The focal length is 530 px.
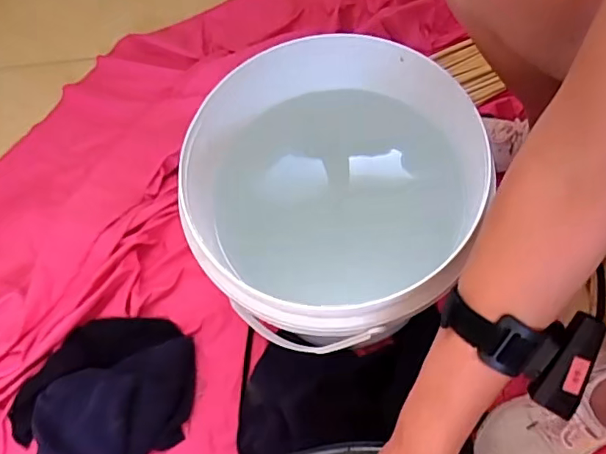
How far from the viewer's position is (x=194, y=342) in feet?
2.427

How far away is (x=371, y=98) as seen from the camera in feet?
1.987

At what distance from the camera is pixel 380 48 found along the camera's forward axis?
53.1 cm

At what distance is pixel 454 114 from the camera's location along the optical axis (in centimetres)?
52.1

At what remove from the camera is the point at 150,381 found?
69.5 cm

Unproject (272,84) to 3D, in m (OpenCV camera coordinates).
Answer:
(-0.033, -0.159, 0.573)

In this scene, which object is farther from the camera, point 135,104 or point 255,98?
point 135,104

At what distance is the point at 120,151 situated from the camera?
0.865m

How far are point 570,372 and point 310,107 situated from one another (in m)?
0.400

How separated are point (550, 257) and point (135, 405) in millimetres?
554

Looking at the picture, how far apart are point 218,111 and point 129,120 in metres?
0.399

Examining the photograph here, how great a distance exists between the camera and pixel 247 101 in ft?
1.880

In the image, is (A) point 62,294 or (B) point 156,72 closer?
(A) point 62,294

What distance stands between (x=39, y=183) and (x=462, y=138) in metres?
0.651

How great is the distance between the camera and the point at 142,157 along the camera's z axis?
0.845 metres

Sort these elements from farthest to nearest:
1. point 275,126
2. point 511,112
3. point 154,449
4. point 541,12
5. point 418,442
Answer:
point 511,112, point 154,449, point 275,126, point 541,12, point 418,442

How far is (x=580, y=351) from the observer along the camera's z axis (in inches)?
13.64

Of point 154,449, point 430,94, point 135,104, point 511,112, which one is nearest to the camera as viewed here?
point 430,94

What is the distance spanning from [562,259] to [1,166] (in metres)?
0.835

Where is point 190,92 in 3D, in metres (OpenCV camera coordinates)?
(-0.185, -0.226, 0.870)

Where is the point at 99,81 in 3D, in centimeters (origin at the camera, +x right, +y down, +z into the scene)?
(-34.9, -25.4, 91.1)

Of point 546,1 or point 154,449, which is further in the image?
point 154,449

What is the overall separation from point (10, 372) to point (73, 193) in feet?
0.864
